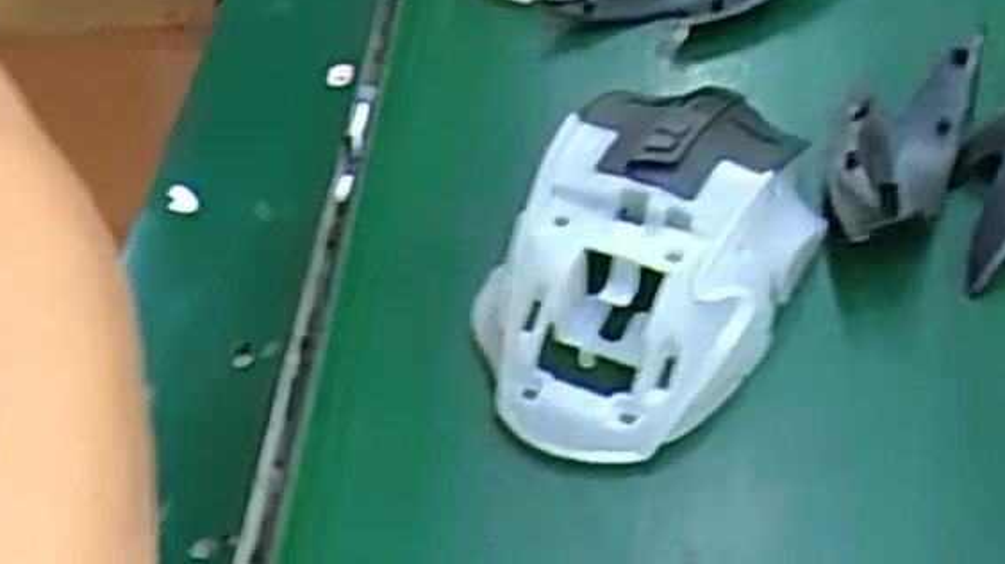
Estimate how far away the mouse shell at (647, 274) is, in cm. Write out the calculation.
Edges: (737, 92), (551, 455)
Real span ~ 9.8 cm
Span in pixels = sqrt((737 - 551)**2 + (455 - 92)**2) = 408 px
Focal length ~ 1420 px
Depth = focal length * real span / span in pixels = 1420 * 9.8 / 408 = 34.1 cm
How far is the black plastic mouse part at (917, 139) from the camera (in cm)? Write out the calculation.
Edges: (983, 28), (847, 241)
Real span ~ 6.7 cm
Span in pixels = sqrt((983 - 847)**2 + (241 - 28)**2) = 253 px
Depth = focal length * real span / span in pixels = 1420 * 6.7 / 253 = 37.6 cm
